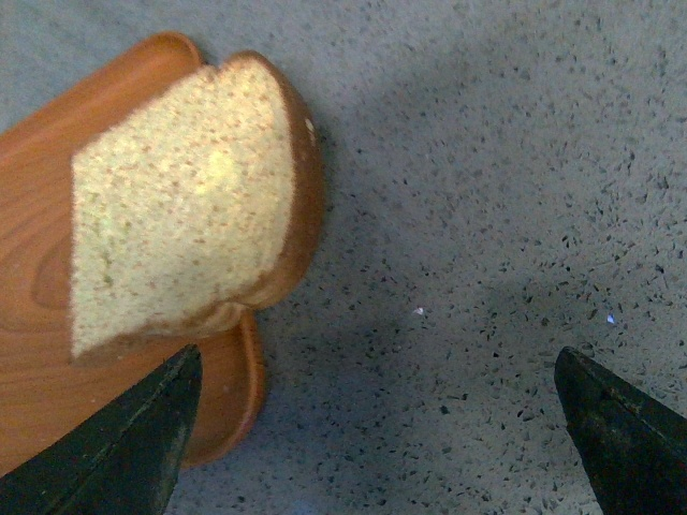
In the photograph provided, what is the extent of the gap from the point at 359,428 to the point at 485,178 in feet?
0.346

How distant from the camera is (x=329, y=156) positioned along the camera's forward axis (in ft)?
0.622

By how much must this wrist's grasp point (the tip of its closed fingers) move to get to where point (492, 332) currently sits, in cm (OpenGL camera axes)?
(4.4, -0.2, -4.8)

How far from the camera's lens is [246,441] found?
0.571 ft

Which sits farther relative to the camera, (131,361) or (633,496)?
(131,361)

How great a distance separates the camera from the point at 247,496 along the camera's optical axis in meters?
0.169

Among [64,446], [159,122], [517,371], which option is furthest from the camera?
[159,122]

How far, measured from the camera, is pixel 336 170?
0.612 feet

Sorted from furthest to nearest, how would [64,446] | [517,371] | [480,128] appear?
1. [480,128]
2. [517,371]
3. [64,446]

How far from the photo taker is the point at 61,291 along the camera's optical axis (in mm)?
233

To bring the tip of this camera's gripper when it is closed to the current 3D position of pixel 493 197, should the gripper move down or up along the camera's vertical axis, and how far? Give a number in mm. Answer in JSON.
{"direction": "up", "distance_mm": 47}

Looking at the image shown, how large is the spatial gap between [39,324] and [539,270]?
25.5 centimetres

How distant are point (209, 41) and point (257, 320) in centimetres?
15.9

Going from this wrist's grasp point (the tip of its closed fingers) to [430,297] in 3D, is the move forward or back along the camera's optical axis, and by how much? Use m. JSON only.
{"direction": "forward", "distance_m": 0.059}

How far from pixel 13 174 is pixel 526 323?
315mm

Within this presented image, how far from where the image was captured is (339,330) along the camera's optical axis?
0.170 m

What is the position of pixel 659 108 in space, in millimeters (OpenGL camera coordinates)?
(108, 53, -145)

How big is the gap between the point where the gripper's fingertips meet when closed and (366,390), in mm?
65

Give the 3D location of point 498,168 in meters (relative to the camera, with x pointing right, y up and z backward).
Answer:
(0.058, 0.035, -0.161)

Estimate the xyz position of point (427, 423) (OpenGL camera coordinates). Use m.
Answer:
(0.030, -0.057, -0.150)

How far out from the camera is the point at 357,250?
0.574 ft

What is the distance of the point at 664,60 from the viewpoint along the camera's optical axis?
14.8 cm

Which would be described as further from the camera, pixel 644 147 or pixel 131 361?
pixel 131 361

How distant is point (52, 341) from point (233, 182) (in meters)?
0.153

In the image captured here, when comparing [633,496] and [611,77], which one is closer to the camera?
[633,496]

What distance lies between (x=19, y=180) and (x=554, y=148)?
0.306 metres

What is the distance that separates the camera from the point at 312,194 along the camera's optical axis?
0.151 metres
